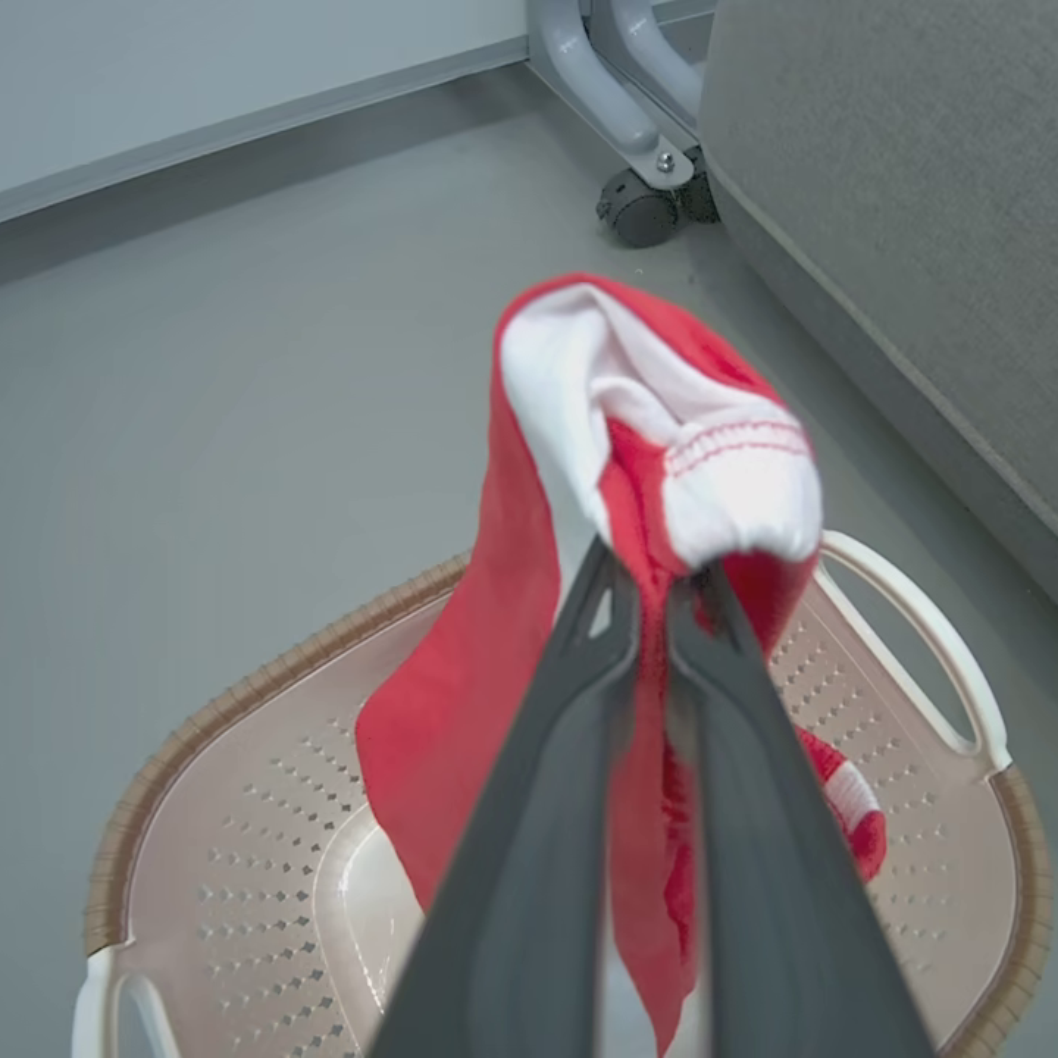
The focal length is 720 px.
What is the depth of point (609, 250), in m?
0.576
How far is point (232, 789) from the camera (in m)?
0.267
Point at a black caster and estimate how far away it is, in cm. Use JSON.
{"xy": [634, 207], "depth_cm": 54.8}
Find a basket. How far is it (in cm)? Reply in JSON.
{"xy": [254, 916], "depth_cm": 28.4}
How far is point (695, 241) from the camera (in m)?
0.588
